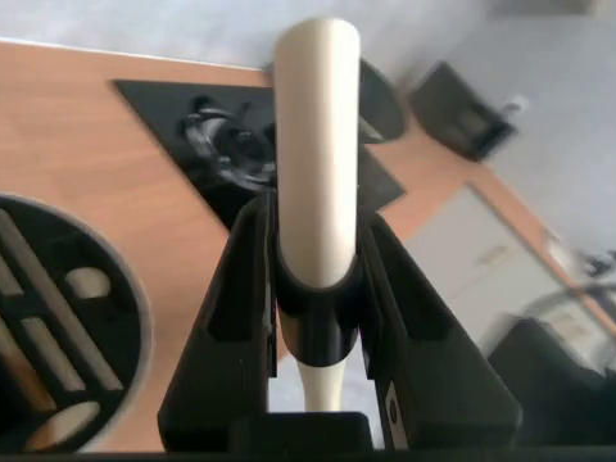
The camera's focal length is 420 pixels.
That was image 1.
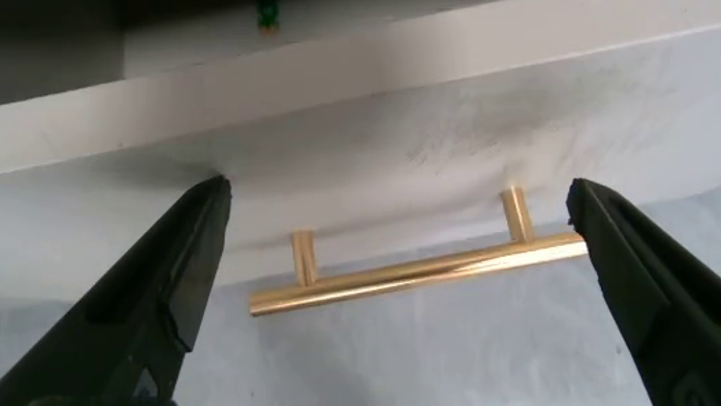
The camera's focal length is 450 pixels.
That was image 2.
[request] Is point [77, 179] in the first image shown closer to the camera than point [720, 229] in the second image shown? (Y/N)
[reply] Y.
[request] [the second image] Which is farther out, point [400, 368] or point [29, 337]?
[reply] Point [29, 337].
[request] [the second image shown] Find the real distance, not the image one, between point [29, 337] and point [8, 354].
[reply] 4.1 cm.
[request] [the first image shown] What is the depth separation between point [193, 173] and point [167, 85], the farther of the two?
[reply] 9.1 cm.
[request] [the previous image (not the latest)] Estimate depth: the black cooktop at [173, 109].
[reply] 66.6 cm.
